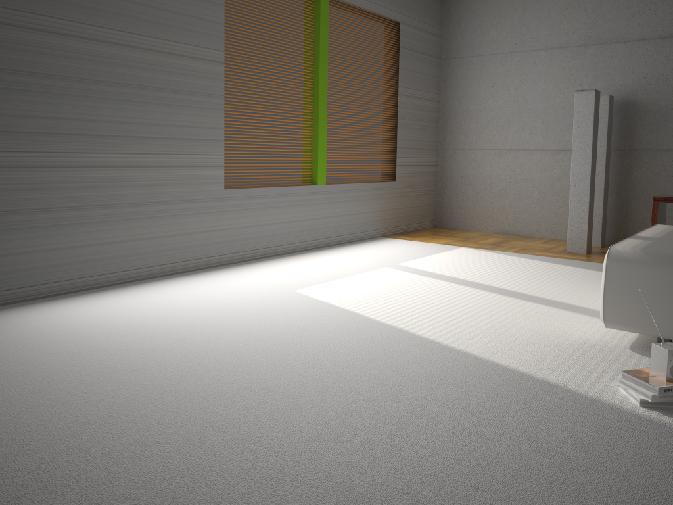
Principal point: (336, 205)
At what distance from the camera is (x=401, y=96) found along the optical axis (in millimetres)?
7195

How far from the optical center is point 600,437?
205 centimetres

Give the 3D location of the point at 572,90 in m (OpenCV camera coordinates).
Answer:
(2.81, -1.37, 6.91)

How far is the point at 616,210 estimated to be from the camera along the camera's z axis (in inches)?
264

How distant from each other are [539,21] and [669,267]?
5003 mm

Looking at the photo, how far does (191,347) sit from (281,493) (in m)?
1.37

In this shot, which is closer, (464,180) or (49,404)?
(49,404)

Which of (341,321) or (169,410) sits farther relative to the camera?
(341,321)

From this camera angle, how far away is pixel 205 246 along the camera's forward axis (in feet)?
16.0

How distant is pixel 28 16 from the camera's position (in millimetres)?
3642

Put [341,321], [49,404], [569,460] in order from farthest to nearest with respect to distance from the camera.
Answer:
[341,321] → [49,404] → [569,460]

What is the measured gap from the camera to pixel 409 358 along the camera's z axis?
2.83m

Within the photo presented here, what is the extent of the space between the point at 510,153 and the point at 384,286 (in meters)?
3.79

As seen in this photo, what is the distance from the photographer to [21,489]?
1.67 m

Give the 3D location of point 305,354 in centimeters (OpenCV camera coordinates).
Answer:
(-15, 73, 286)

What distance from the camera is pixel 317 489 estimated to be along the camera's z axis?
5.59ft

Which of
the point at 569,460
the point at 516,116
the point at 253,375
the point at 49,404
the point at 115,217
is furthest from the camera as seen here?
the point at 516,116

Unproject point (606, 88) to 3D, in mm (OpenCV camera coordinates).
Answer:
(3110, -1351, 6681)

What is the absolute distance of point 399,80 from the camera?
23.4 feet

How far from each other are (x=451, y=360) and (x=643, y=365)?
0.92 meters

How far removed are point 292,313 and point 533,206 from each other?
4.65m

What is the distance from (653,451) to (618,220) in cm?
524
